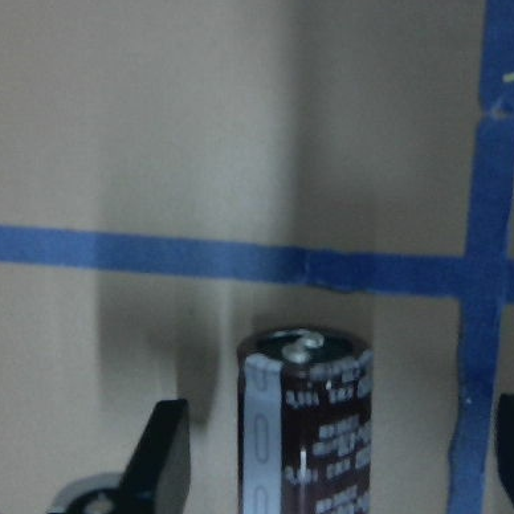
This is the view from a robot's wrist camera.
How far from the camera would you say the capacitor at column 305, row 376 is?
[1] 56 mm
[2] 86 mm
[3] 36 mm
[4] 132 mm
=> 4
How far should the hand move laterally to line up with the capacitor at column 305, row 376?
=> 10 mm left.
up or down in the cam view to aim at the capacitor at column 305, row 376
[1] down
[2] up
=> 2
